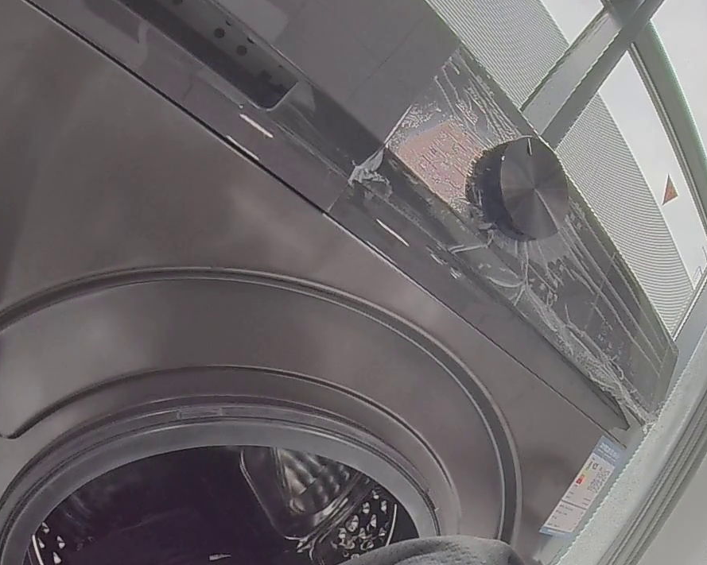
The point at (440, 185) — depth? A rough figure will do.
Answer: 20 centimeters
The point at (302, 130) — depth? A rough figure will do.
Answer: 18 centimeters
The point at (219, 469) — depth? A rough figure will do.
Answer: 50 centimeters
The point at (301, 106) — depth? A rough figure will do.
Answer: 18 centimeters
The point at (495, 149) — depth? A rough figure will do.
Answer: 21 centimeters
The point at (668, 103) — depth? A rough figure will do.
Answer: 120 centimeters
